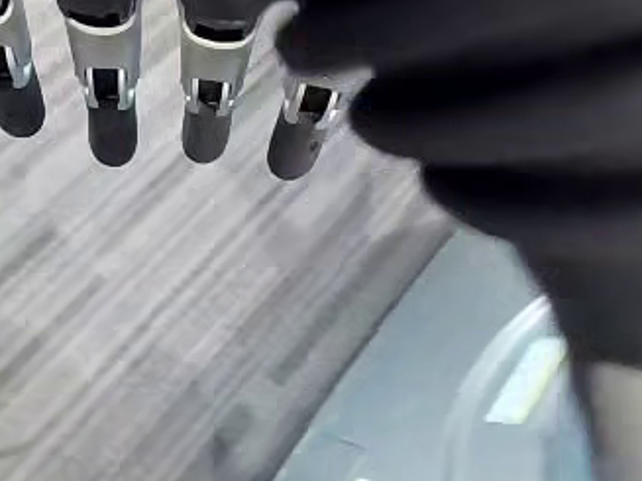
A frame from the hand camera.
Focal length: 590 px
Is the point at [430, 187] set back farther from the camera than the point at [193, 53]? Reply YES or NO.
NO.
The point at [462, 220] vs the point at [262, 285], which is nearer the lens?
The point at [462, 220].
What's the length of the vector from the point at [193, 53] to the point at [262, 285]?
~530 mm.
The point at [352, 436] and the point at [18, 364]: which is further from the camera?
The point at [352, 436].
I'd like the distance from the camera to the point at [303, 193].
~700 mm.
